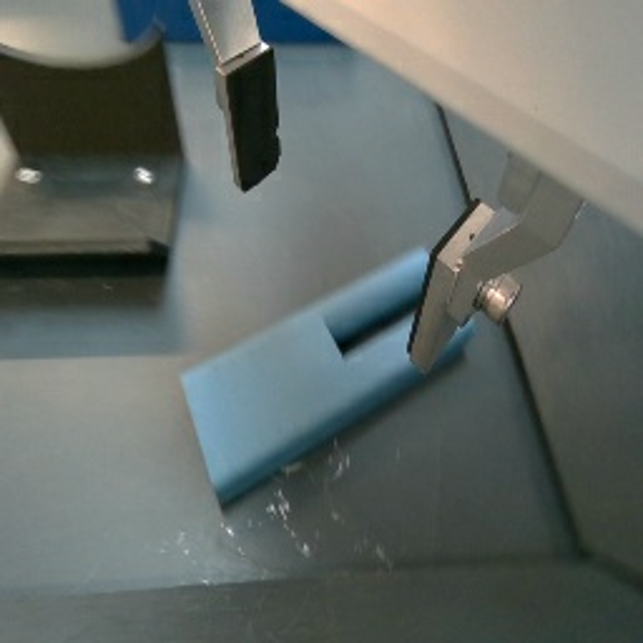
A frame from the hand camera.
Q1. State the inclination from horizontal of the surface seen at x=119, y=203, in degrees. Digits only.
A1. 0

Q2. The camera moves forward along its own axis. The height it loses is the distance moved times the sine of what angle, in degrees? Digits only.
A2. 53

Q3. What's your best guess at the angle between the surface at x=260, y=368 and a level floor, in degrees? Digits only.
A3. 1

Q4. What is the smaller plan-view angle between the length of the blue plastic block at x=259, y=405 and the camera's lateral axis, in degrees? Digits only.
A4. 30

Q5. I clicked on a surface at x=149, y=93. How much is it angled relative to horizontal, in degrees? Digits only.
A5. 87

